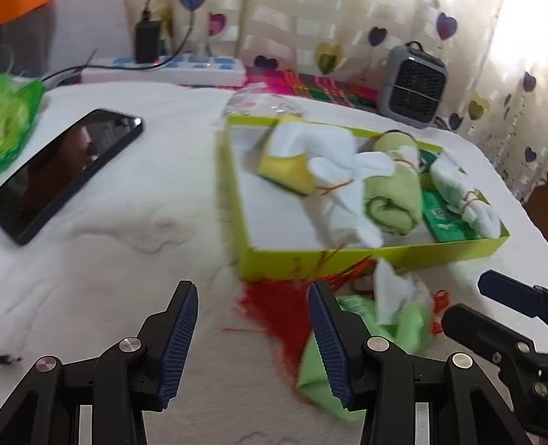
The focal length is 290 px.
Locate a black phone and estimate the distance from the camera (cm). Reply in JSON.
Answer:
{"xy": [61, 174], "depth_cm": 19.0}

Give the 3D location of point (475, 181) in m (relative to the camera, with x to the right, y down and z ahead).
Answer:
(0.311, -0.059, 0.372)

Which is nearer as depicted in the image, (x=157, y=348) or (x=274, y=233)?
(x=157, y=348)

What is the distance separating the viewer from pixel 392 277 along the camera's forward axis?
170 mm

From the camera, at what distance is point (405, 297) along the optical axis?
0.162m

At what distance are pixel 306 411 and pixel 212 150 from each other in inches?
8.90

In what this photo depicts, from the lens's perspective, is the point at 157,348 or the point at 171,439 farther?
the point at 171,439

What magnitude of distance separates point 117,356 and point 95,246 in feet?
0.432

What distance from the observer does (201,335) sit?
15.4 centimetres

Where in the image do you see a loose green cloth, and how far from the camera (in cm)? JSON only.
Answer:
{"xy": [313, 374], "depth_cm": 14.3}

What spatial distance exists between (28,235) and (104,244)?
0.063 metres

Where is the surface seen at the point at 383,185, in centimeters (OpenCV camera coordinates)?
(8.5, -2.8, 21.7)

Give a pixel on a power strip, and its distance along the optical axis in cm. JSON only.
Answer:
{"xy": [166, 71], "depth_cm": 36.5}

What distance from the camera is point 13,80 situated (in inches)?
8.00

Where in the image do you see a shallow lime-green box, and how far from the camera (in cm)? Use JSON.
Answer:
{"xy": [371, 257], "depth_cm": 18.2}

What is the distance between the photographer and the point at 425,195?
279 mm

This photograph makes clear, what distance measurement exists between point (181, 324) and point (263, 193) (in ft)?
0.515

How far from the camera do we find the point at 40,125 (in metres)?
0.236

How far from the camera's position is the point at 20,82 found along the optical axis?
210 millimetres

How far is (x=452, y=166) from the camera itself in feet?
0.876

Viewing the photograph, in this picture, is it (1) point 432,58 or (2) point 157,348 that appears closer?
(2) point 157,348

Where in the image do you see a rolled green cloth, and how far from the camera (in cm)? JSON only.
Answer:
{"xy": [391, 193], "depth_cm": 21.3}
